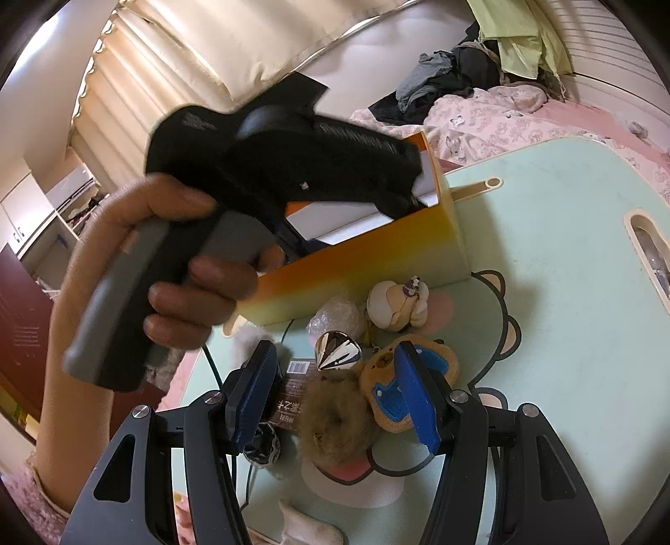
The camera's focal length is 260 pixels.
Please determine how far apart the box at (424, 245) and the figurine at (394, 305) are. around 4.0 centimetres
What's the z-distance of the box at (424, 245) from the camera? around 14.6 centimetres
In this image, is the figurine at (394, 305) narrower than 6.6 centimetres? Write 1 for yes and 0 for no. 1
